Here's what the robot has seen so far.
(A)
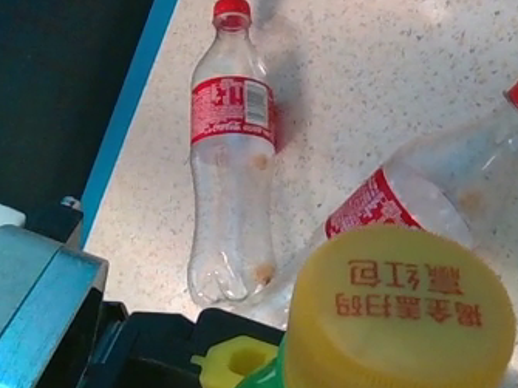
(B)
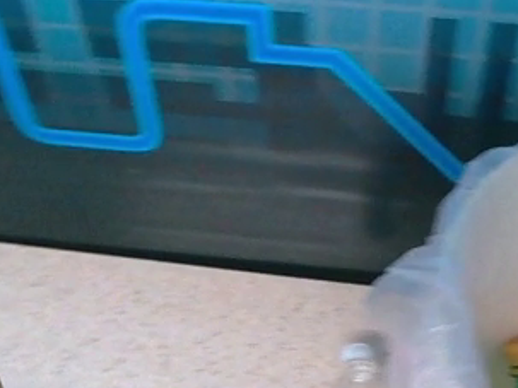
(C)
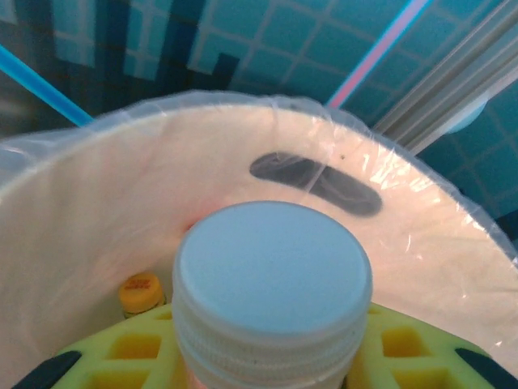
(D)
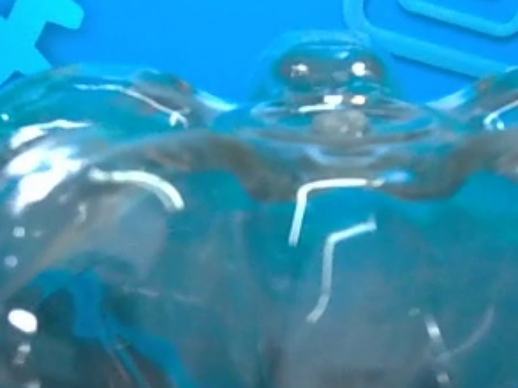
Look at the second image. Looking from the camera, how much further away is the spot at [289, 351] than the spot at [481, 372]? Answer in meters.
The spot at [289, 351] is 0.351 m farther back.

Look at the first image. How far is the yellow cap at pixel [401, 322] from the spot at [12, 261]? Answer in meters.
The distance is about 0.074 m.

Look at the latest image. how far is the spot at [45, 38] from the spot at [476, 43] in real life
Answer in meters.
It comes to 0.227 m.

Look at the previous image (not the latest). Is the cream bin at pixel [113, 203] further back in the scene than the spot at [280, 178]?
no

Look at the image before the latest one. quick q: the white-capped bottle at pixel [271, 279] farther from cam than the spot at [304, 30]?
no

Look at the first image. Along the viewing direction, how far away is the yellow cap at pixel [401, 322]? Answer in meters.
Estimated at 0.072 m.

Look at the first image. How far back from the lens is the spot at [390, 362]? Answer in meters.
The depth is 0.069 m.

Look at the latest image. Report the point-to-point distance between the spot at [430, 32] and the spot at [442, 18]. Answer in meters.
I get 0.009 m.

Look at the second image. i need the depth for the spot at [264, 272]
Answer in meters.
0.679 m.

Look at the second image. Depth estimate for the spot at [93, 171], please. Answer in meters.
Roughly 0.637 m.

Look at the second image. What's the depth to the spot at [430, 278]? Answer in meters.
0.293 m or so.

